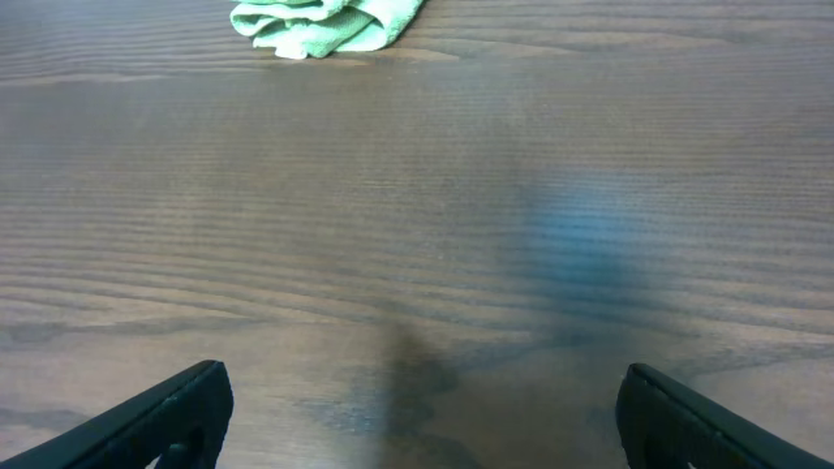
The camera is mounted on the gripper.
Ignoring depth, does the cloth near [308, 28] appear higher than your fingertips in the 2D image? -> yes
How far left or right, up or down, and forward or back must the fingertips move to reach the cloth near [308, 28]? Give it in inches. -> left: 3in, up: 3in and forward: 10in
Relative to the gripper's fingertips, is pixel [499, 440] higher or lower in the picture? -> lower
